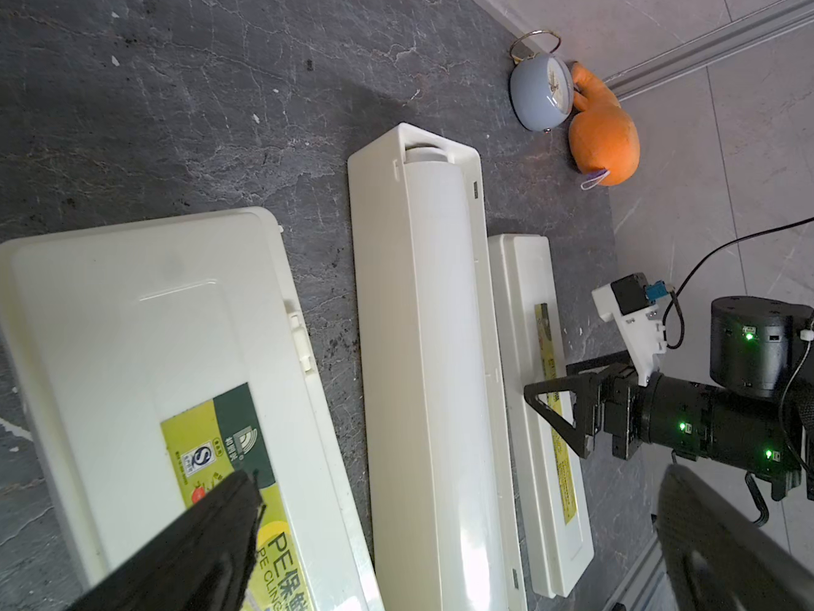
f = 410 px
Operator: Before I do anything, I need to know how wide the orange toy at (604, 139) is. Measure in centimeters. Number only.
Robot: 8.9
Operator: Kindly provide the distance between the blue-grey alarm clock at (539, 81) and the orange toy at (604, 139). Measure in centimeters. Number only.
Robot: 15.4
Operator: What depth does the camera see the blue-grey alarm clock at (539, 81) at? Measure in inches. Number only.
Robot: 19.8
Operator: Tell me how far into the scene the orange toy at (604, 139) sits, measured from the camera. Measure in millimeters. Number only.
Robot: 600
